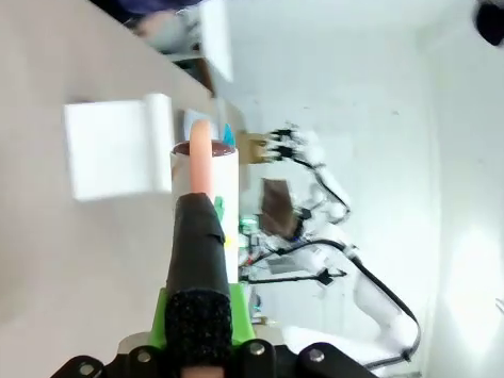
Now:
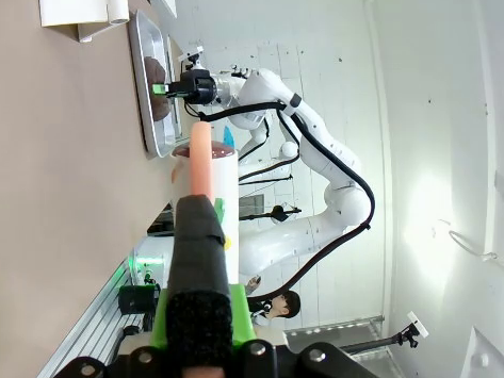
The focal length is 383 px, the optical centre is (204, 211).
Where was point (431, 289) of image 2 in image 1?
[469, 354]
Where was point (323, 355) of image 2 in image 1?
on the gripper
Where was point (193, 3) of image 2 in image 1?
[247, 50]
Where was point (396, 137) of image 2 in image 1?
[447, 196]
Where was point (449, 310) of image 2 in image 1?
out of view
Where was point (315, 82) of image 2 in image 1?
[368, 136]
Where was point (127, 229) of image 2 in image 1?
hidden
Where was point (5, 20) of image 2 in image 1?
[31, 219]
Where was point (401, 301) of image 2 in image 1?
[441, 363]
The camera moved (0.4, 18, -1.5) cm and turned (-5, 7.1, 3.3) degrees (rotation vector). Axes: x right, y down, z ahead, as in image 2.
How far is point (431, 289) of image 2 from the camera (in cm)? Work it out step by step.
Match in image 1: (469, 354)
Lens distortion: too large to triangulate
Depth ~ 295.5 cm
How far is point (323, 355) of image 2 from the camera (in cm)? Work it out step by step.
Match in image 1: it moves with the camera, so can't triangulate
Depth ~ 10.0 cm
